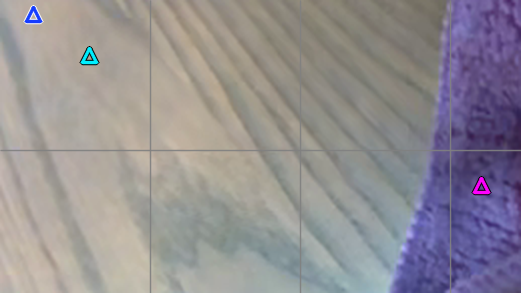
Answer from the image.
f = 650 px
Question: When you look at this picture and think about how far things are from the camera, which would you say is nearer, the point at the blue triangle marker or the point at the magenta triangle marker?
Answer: The point at the magenta triangle marker

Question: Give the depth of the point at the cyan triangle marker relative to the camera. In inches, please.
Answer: 10.5 inches

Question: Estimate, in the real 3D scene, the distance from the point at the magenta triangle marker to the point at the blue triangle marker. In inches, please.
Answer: 10.2 inches

